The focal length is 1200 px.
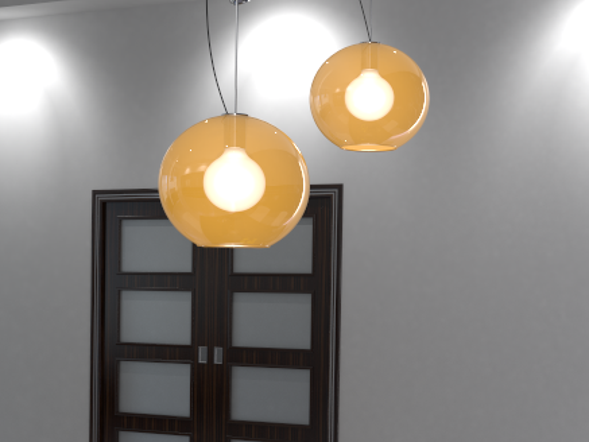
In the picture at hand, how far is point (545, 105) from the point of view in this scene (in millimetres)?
6481

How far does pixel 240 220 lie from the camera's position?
2710 millimetres

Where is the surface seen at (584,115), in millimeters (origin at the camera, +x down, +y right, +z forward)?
(-558, 1537, 6384)

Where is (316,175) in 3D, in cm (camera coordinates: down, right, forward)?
(-26, 13, 706)

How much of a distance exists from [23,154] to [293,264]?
2.11m

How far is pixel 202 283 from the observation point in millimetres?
7382

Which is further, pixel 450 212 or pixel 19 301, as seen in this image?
pixel 19 301

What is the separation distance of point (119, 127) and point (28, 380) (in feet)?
5.85

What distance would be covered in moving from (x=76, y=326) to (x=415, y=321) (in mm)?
2346

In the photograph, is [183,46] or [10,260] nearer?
[183,46]

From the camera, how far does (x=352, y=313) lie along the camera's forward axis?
6901mm

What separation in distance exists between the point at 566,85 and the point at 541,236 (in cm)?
81

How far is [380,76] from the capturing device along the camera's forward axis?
3.45 metres

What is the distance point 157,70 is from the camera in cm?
759

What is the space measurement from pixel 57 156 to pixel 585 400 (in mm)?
3755

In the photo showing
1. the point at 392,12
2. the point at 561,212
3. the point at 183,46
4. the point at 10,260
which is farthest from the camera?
the point at 10,260

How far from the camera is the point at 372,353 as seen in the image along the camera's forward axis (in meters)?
6.83

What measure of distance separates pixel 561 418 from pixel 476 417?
0.48 m

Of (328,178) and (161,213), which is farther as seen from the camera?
(161,213)

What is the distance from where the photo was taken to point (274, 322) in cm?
716

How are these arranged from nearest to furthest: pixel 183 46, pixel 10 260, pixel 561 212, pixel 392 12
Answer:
pixel 561 212
pixel 392 12
pixel 183 46
pixel 10 260

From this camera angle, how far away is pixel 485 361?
6530 millimetres

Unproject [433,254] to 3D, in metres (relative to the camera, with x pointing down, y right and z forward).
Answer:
(0.19, 0.78, 6.71)
